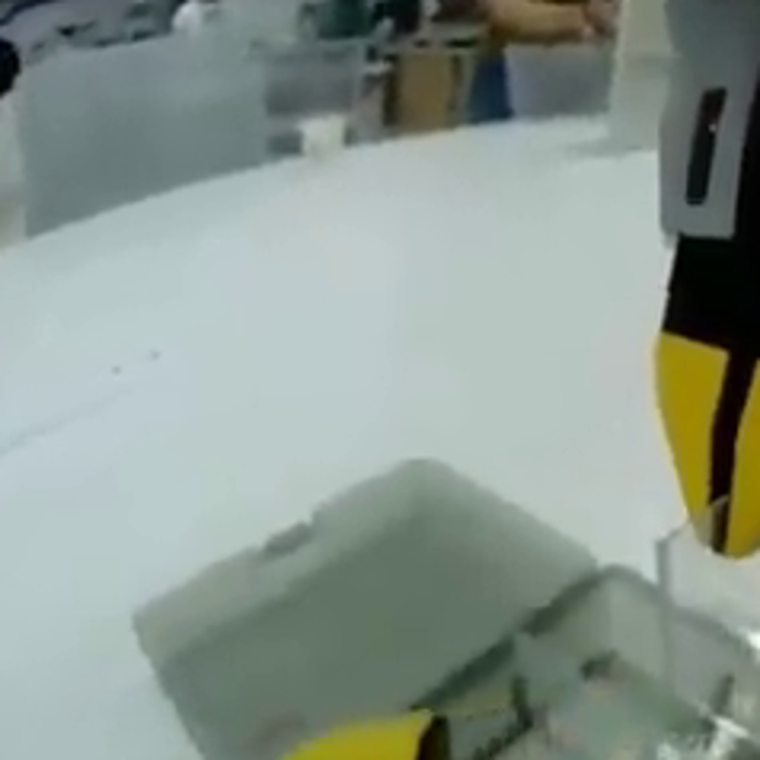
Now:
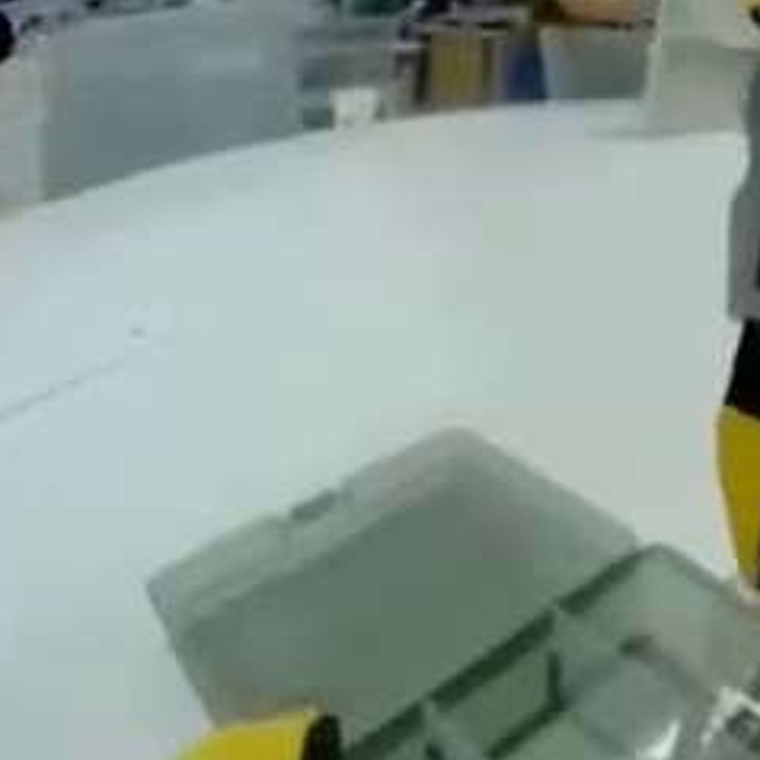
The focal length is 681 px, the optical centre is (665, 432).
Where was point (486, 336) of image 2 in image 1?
[451, 364]
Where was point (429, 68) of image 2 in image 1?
[397, 90]
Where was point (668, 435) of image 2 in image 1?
[629, 456]
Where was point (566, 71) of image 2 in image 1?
[531, 88]
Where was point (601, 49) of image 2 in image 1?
[564, 64]
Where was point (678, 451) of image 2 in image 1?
[639, 471]
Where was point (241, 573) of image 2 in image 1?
[219, 606]
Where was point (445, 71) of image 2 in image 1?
[413, 93]
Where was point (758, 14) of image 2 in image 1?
moved
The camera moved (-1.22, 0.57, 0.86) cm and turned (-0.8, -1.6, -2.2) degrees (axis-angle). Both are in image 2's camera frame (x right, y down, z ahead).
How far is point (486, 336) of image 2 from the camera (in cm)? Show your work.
Same point in image 1: (451, 364)
Lens distortion: too large to triangulate
Estimated depth ≈ 44.6 cm
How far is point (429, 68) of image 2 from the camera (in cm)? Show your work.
Same point in image 1: (397, 90)
Lens distortion: too large to triangulate
Estimated depth ≈ 357.6 cm
